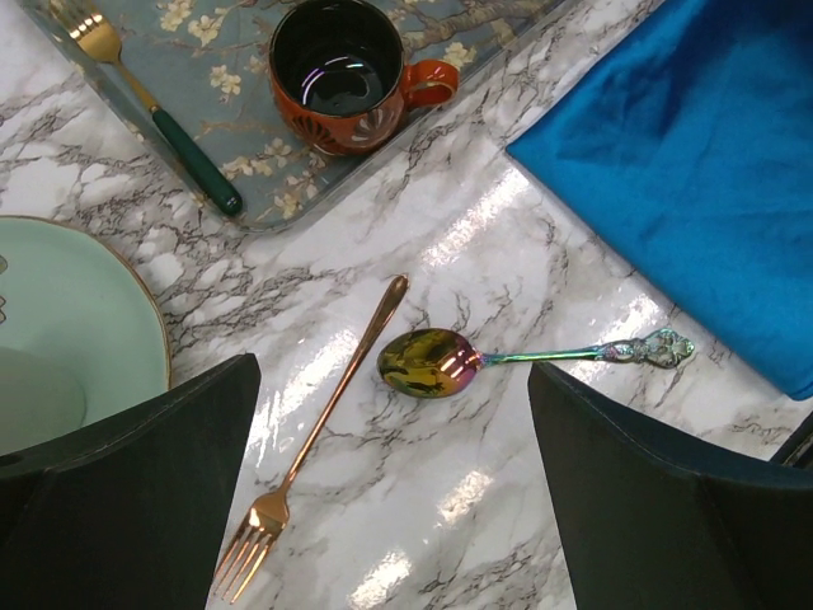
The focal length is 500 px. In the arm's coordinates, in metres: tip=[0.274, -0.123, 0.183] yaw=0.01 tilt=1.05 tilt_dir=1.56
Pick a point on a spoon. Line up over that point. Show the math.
Spoon: pixel (430, 362)
Where the gripper would land: (392, 385)
Gap right in the image: about 0.021 m
Gap up in the image: about 0.013 m
Image right, in the arm's axes = (cos(yaw), sin(yaw)) = (cos(0.01), sin(0.01)) = (1.000, 0.010)
Image up, in the arm's axes = (-sin(yaw), cos(yaw)) = (-0.010, 1.000)
Move = gap right * image right + gap up * image up = 0.021 * (1.000, 0.010) + 0.013 * (-0.010, 1.000) = (0.021, 0.013) m
Target = tip + move = (0.274, -0.123) + (0.021, 0.013) = (0.295, -0.110) m
Length of the move = sqrt(0.021^2 + 0.013^2) = 0.025 m
Lined up before moving (within 0.02 m)? 0.025 >= 0.02, so no
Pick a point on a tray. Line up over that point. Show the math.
Tray: pixel (198, 51)
Where the gripper would land: (392, 385)
Gap right in the image: about -0.130 m
Gap up in the image: about 0.221 m
Image right, in the arm's axes = (cos(yaw), sin(yaw)) = (cos(0.01), sin(0.01)) = (1.000, 0.010)
Image up, in the arm's axes = (-sin(yaw), cos(yaw)) = (-0.010, 1.000)
Move = gap right * image right + gap up * image up = -0.130 * (1.000, 0.010) + 0.221 * (-0.010, 1.000) = (-0.132, 0.220) m
Target = tip + move = (0.274, -0.123) + (-0.132, 0.220) = (0.142, 0.097) m
Length of the move = sqrt((-0.132)^2 + 0.220^2) = 0.257 m
Lined up before moving (within 0.02 m)? 0.257 >= 0.02, so no
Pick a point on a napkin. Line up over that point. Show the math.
Napkin: pixel (678, 146)
Where the gripper would land: (392, 385)
Gap right in the image: about 0.196 m
Gap up in the image: about 0.160 m
Image right, in the arm's axes = (cos(yaw), sin(yaw)) = (cos(0.01), sin(0.01)) = (1.000, 0.010)
Image up, in the arm's axes = (-sin(yaw), cos(yaw)) = (-0.010, 1.000)
Move = gap right * image right + gap up * image up = 0.196 * (1.000, 0.010) + 0.160 * (-0.010, 1.000) = (0.194, 0.162) m
Target = tip + move = (0.274, -0.123) + (0.194, 0.162) = (0.468, 0.039) m
Length of the move = sqrt(0.194^2 + 0.162^2) = 0.253 m
Lined up before moving (within 0.02 m)? 0.253 >= 0.02, so no
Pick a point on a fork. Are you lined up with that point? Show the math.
Fork: pixel (219, 187)
Where the gripper would land: (392, 385)
Gap right in the image: about -0.108 m
Gap up in the image: about 0.123 m
Image right, in the arm's axes = (cos(yaw), sin(yaw)) = (cos(0.01), sin(0.01)) = (1.000, 0.010)
Image up, in the arm's axes = (-sin(yaw), cos(yaw)) = (-0.010, 1.000)
Move = gap right * image right + gap up * image up = -0.108 * (1.000, 0.010) + 0.123 * (-0.010, 1.000) = (-0.109, 0.122) m
Target = tip + move = (0.274, -0.123) + (-0.109, 0.122) = (0.165, -0.001) m
Length of the move = sqrt((-0.109)^2 + 0.122^2) = 0.164 m
Lined up (within 0.02 m)? 0.164 >= 0.02, so no
